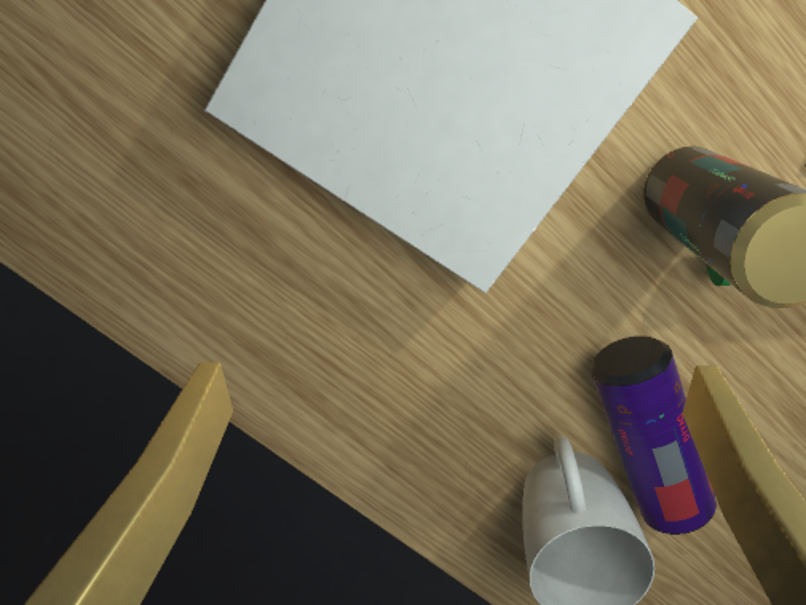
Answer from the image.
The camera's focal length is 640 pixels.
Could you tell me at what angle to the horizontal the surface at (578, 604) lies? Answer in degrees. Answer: 89°
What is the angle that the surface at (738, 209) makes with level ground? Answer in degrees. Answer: 90°
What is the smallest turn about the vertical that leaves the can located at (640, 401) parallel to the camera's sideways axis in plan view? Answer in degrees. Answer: 67°
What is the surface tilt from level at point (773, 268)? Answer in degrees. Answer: 0°
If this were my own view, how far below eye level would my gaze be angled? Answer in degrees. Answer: 67°
